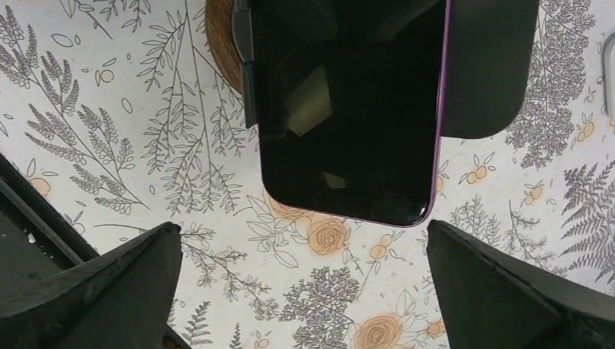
**Question:** Estimate depth: the point at column 400, row 205. Reply in plain English.
**Answer:** Its depth is about 158 mm.

**Question:** Estimate depth: the point at column 58, row 5. Reply in plain English.
**Answer:** Its depth is about 190 mm.

**Question:** Estimate depth: the point at column 131, row 36. Reply in plain English.
**Answer:** Its depth is about 204 mm.

**Question:** Estimate depth: the point at column 5, row 179. Reply in plain English.
**Answer:** Its depth is about 209 mm.

**Question:** Estimate depth: the point at column 19, row 69. Reply in plain English.
**Answer:** Its depth is about 194 mm.

**Question:** Estimate depth: the point at column 590, row 74. Reply in plain English.
**Answer:** Its depth is about 302 mm.

**Question:** Compute the depth of the point at column 510, row 183 in camera coordinates. Reply in plain English.
**Answer:** Maybe 317 mm.

